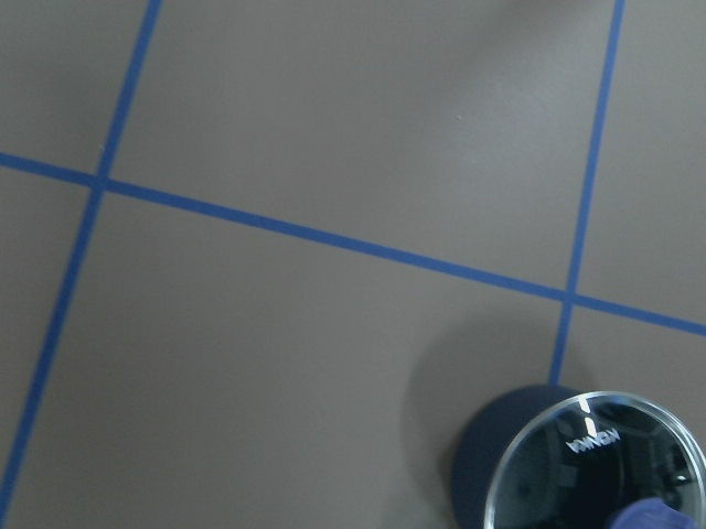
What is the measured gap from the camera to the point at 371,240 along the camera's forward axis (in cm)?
42.5

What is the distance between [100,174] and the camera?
0.39 m

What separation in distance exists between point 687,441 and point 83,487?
1.448ft

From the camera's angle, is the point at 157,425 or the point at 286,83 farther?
the point at 286,83

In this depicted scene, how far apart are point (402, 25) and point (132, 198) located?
26.7cm

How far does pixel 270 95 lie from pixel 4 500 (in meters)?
0.36

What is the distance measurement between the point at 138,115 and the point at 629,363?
466 millimetres

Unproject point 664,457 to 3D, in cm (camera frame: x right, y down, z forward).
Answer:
(23.6, 14.5, 38.7)

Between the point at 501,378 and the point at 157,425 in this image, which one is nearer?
the point at 157,425

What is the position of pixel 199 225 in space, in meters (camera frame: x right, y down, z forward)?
(-0.121, -0.033, 0.404)

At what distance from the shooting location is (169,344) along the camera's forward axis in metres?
0.39

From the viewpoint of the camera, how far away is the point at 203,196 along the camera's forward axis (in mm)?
406

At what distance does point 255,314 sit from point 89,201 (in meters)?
0.15

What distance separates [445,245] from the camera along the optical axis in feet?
1.43

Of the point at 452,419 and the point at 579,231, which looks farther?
the point at 579,231

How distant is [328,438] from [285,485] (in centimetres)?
4.9

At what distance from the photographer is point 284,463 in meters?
0.40

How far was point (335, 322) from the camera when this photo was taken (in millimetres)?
416

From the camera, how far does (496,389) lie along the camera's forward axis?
17.10 inches

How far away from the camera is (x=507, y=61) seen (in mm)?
455

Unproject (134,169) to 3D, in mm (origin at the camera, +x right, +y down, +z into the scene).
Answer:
(-170, -76, 398)
